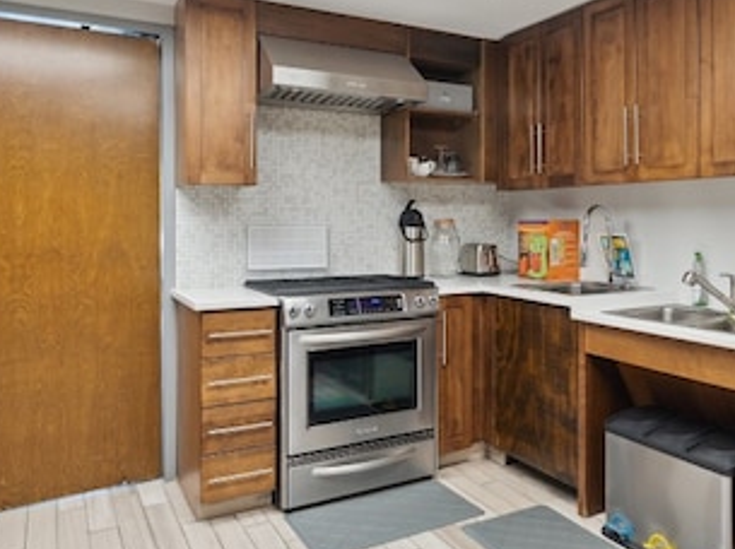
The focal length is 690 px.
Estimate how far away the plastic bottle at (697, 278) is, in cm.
313.3
